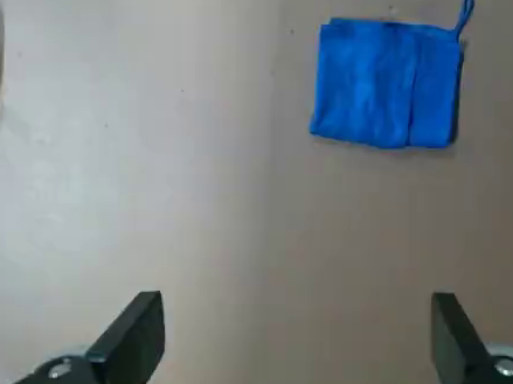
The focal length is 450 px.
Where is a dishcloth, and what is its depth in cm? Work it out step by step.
Location: (388, 82)
Edge pixels: (316, 61), (460, 74)
Span in the image = sqrt((460 - 316)**2 + (74 - 61)**2) = 145 px
Physical span ~ 17.6 cm
Depth = focal length * physical span / span in the image = 450 * 17.6 / 145 = 54.6 cm
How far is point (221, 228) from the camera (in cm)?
58.9
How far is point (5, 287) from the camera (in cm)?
60.6
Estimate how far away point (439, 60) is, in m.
0.551
